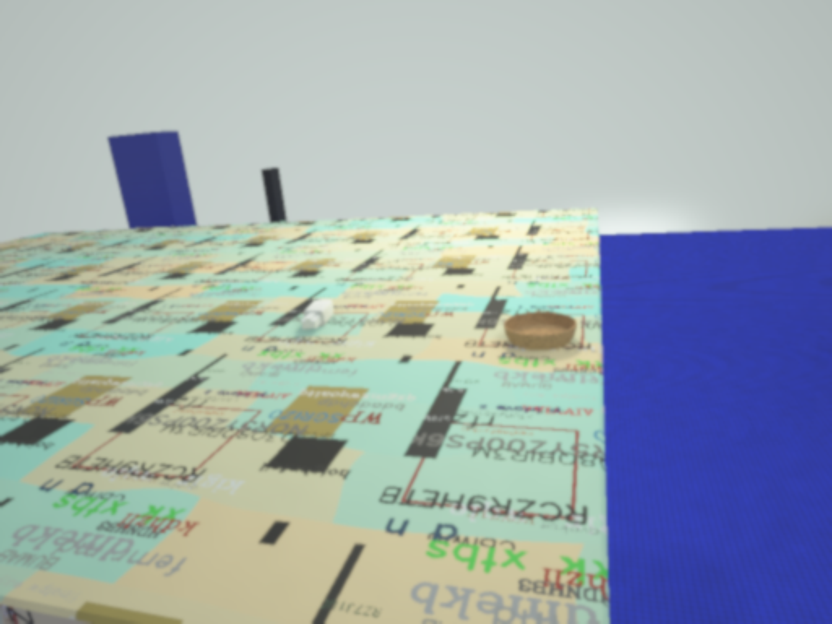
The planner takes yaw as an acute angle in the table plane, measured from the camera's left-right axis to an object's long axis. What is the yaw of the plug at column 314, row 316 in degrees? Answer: approximately 83°
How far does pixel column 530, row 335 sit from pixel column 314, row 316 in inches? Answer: approximately 7.2 inches
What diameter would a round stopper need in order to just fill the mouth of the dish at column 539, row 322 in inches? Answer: approximately 1.9 inches
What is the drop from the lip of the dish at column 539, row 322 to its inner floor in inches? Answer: approximately 0.4 inches
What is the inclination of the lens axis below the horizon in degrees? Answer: approximately 18°
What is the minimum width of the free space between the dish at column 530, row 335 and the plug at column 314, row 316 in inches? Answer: approximately 6.0 inches
